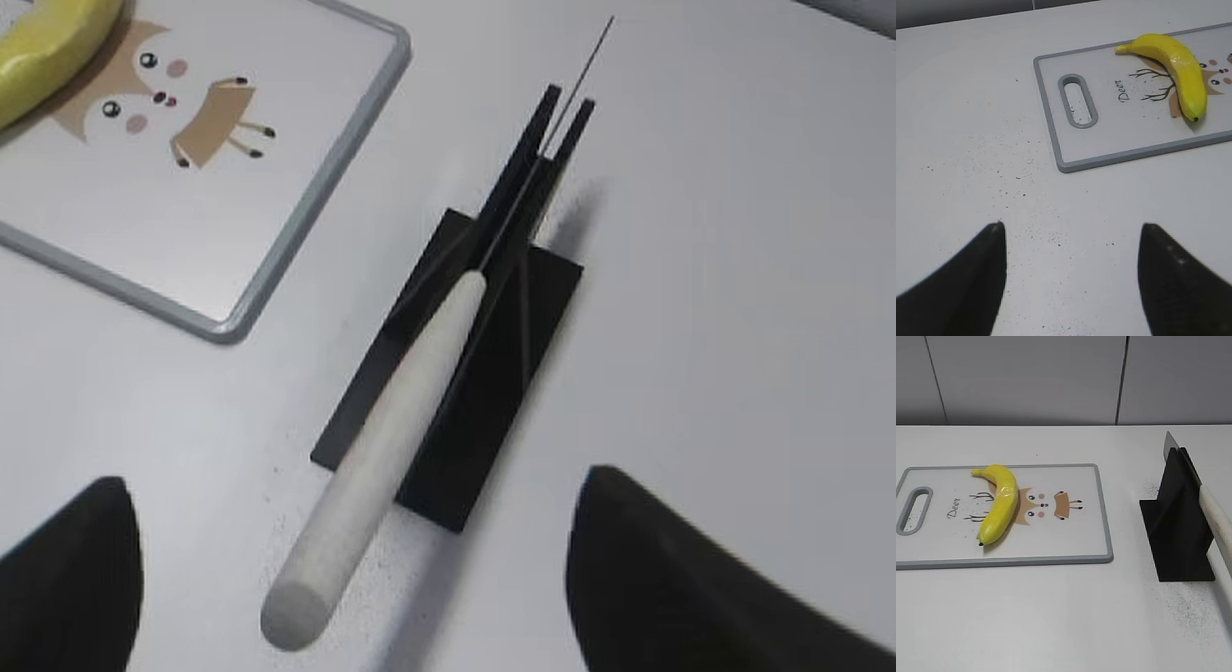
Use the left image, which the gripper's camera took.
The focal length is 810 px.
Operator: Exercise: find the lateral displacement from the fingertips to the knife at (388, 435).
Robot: right by 1.0 cm
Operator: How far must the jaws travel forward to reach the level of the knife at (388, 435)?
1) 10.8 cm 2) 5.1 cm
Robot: 1
